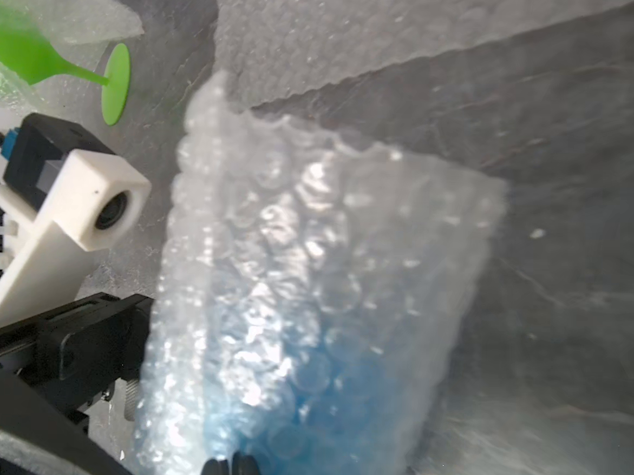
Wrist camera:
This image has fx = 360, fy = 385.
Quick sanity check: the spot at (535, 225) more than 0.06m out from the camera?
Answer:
Yes
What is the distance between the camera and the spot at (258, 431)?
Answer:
About 0.089m
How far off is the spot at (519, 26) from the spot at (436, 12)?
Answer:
About 0.028m
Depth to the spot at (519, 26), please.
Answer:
About 0.133m
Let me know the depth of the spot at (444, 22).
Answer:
About 0.147m
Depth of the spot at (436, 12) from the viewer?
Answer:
About 0.148m
